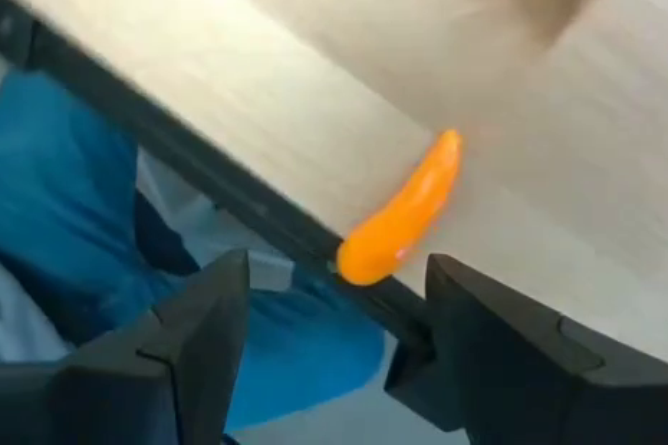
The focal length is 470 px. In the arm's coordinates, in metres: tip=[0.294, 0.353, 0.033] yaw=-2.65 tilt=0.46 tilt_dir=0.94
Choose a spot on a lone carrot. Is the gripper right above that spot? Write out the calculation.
Lone carrot: pixel (401, 210)
Where the gripper would land: (374, 215)
Error right in the picture ≈ 0.007 m
Error up in the picture ≈ 0.002 m
Picture right, in the arm's axes = (cos(yaw), sin(yaw)) = (cos(-2.65), sin(-2.65)) = (-0.882, -0.472)
Picture up, in the arm's axes = (-sin(yaw), cos(yaw)) = (0.472, -0.882)
Move = error right × picture right + error up × picture up = 0.007 × (-0.882, -0.472) + 0.002 × (0.472, -0.882) = (-0.005, -0.005) m
New position = tip + move = (0.294, 0.353) + (-0.005, -0.005) = (0.289, 0.348) m
Distance to move = √((-0.005)² + (-0.005)²) = 0.007 m
Lined up (within 0.02 m)? 0.007 < 0.02, so yes
